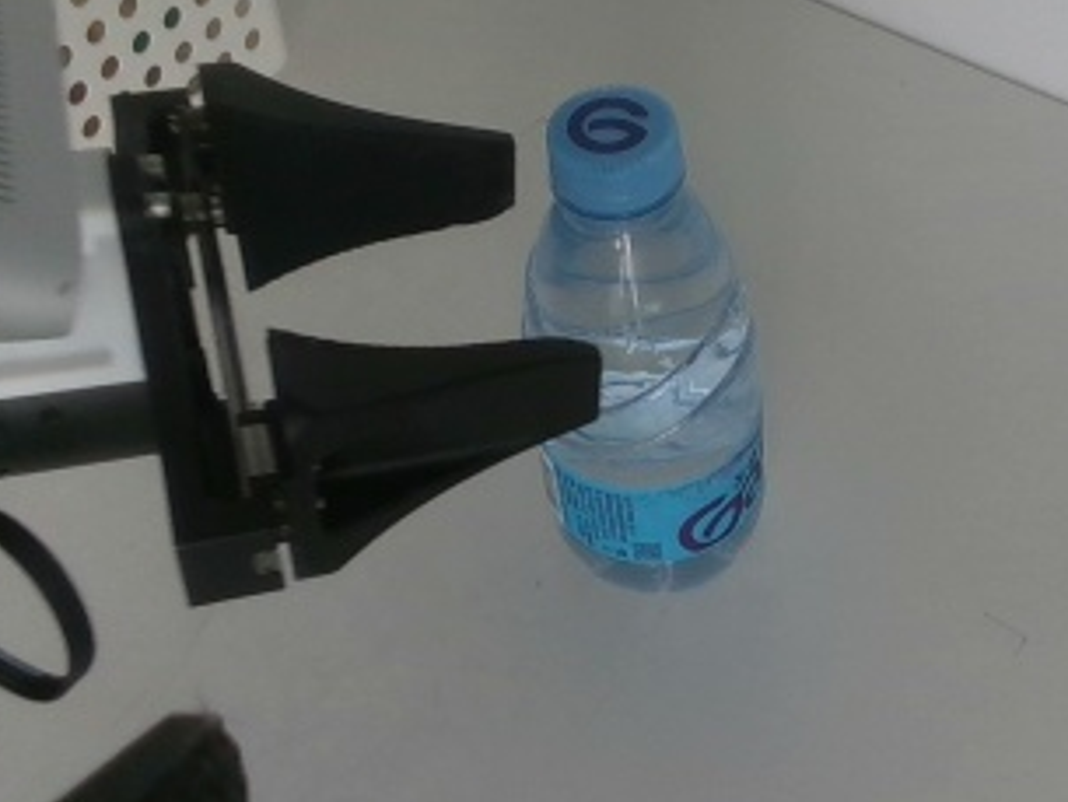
the blue cap @ (614, 131) real width: 3.0 cm
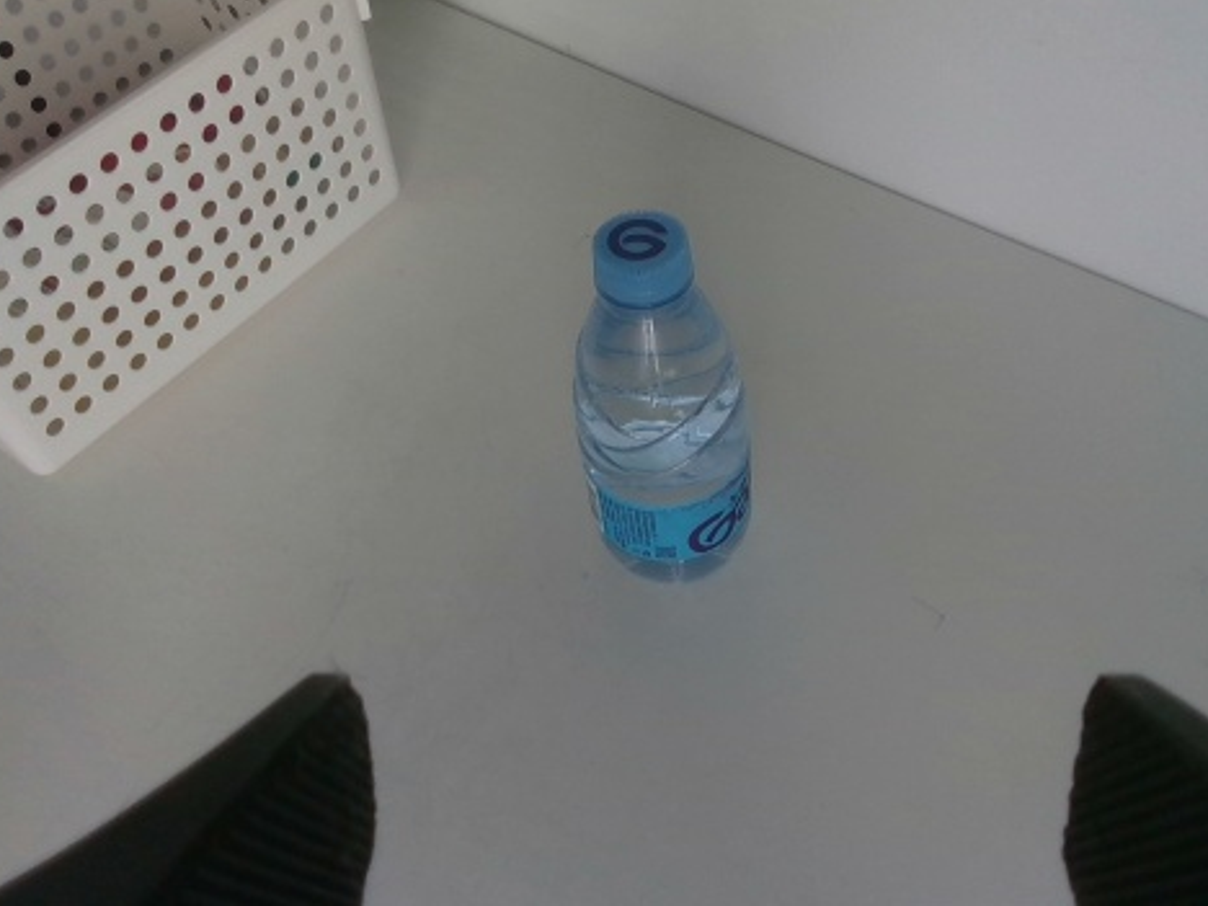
the bottle @ (659, 385) real width: 6.0 cm
